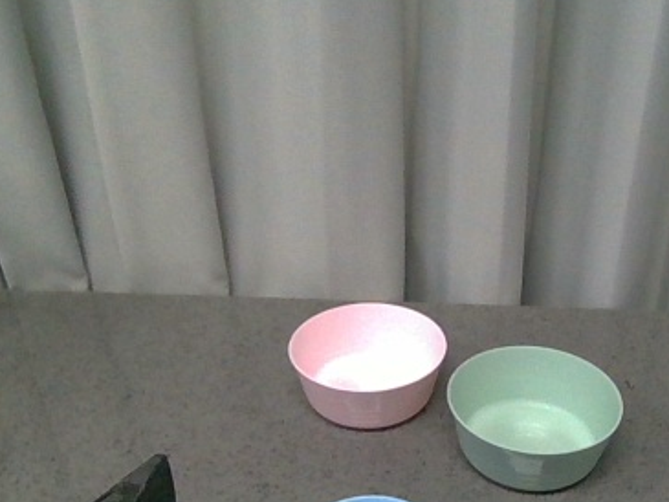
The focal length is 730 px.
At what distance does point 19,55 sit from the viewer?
634 millimetres

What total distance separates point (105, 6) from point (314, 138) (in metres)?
0.187

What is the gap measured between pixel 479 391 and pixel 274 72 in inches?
12.16

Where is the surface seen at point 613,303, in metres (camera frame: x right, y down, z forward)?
(0.269, 0.050, 0.682)

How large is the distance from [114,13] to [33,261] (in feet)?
0.868

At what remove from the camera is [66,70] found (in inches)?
25.41

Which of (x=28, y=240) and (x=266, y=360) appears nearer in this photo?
(x=266, y=360)

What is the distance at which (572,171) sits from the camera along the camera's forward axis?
65.8 centimetres

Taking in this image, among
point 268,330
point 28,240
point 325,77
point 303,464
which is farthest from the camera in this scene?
point 28,240

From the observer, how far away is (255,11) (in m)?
0.603

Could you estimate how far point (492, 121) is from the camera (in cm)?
61.6

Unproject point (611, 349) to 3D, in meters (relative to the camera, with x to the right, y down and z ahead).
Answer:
(0.239, 0.084, 0.608)

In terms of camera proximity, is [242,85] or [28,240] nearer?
[242,85]

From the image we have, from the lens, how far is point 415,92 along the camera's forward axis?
2.110 feet

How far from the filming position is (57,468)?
0.511 meters

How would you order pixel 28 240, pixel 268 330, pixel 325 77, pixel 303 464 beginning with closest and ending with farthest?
pixel 303 464, pixel 325 77, pixel 268 330, pixel 28 240

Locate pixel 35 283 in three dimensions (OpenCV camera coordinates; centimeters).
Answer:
(-29.2, 3.3, 74.2)

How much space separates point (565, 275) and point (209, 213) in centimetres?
34.5

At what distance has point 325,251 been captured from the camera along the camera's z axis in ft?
2.266

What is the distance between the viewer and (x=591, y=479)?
1.529 ft

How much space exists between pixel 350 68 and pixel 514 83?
132 mm

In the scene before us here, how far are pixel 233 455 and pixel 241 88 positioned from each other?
0.310m

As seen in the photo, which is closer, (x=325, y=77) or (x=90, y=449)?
(x=90, y=449)
